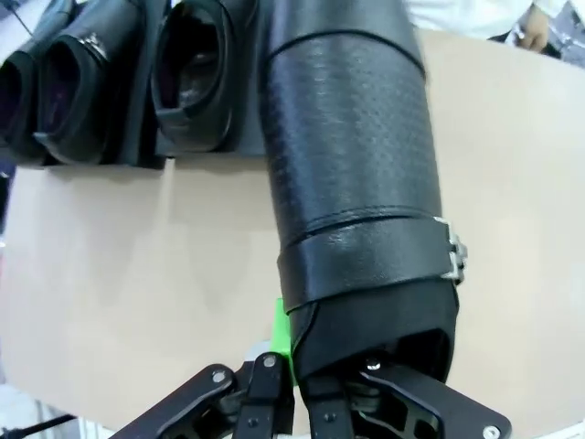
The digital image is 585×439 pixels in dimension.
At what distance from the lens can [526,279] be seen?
1.118 feet

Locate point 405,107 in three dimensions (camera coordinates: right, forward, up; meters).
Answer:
(0.037, 0.103, 0.040)

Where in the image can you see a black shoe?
(353, 155)

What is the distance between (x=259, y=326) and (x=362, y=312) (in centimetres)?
28.2

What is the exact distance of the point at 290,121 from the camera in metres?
0.106

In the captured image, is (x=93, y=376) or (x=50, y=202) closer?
(x=93, y=376)

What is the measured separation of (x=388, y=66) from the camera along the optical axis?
4.04 inches

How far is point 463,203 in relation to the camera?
1.194 ft

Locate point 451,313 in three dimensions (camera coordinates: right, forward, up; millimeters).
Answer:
(47, 91, -27)

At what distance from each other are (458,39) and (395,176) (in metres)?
0.474

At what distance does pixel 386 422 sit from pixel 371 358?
2.1cm

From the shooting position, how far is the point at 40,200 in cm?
39.9

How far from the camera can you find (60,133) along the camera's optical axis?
0.809ft

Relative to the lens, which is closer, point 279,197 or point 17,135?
point 279,197

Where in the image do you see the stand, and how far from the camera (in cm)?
(151, 145), 35.3 cm

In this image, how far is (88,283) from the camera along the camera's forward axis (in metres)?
0.370

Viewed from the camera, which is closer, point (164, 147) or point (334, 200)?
point (334, 200)

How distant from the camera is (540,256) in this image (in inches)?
13.57

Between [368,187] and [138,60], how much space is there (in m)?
0.355
